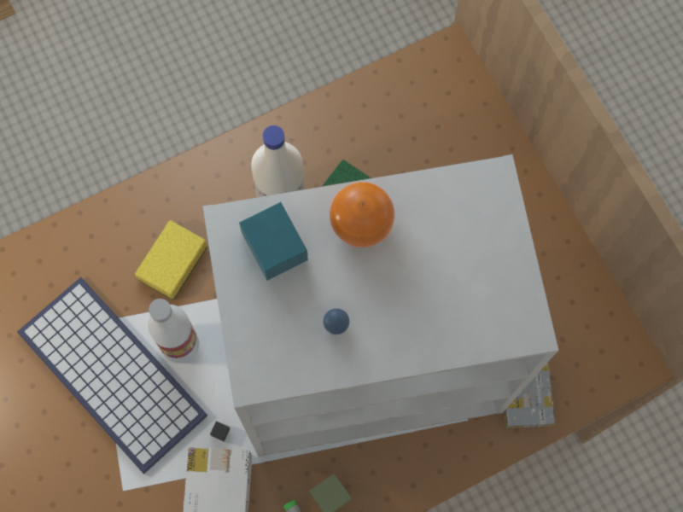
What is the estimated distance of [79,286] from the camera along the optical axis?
1.866 meters

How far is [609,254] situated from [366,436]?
47.5cm

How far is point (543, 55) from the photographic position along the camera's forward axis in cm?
173.6

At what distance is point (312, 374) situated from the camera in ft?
4.496

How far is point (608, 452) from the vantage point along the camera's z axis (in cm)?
254.4

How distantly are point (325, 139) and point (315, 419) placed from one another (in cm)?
51.5

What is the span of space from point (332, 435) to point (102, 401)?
1.171 ft

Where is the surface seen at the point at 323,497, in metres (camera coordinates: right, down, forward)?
(-0.026, 0.357, 1.750)

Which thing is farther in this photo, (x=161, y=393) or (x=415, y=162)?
(x=415, y=162)

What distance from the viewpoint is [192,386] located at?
1.840m

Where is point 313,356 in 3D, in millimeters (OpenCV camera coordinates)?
(-32, 116, 1376)

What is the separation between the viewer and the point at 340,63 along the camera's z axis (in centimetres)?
279.6

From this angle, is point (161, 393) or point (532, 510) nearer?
point (161, 393)

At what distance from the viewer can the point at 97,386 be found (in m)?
1.822

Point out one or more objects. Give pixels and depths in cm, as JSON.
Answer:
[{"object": "block", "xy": [219, 431], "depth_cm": 179.9}, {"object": "keyboard", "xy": [112, 375], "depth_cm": 183.0}]

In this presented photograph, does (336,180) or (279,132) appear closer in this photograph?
(279,132)

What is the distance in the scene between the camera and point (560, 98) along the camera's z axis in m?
1.751

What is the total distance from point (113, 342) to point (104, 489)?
224 millimetres
